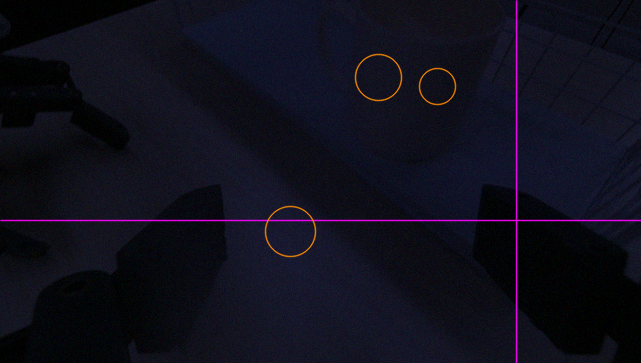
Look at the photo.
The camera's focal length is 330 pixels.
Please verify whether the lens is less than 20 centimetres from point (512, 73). No
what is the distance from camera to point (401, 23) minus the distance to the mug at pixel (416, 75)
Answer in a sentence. Point (401, 23) sits deeper in the scene than the mug at pixel (416, 75), by 4.5 centimetres.
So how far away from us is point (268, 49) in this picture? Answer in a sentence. The camera sees point (268, 49) at a depth of 32.8 centimetres.
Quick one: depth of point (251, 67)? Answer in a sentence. From the lens, point (251, 67) is about 30.8 centimetres away.
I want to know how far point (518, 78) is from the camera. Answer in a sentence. From where the picture was taken, point (518, 78) is about 30.4 centimetres away.
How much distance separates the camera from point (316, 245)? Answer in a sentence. By my estimate, point (316, 245) is 21.0 centimetres from the camera.
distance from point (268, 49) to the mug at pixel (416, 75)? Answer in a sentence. The distance of point (268, 49) from the mug at pixel (416, 75) is about 19.8 centimetres.
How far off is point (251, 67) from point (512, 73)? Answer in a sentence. distance from point (512, 73) to point (251, 67) is roughly 24.5 centimetres
